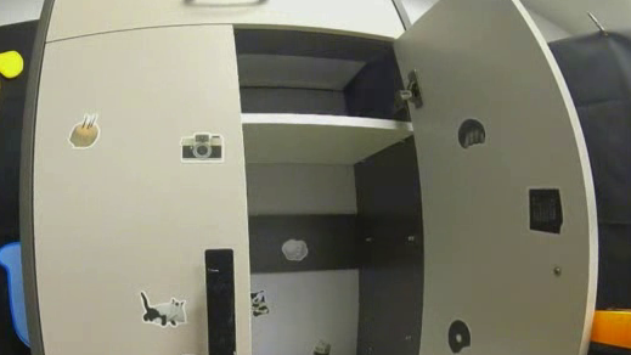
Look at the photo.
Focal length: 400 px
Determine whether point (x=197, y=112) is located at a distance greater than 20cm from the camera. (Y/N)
Y.
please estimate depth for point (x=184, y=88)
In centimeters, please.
46cm.
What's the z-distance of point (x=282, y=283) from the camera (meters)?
0.73m.
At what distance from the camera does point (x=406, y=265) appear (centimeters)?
57cm.
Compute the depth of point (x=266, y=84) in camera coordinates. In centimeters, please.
78cm.
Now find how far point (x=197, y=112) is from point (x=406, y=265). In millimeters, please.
383mm.
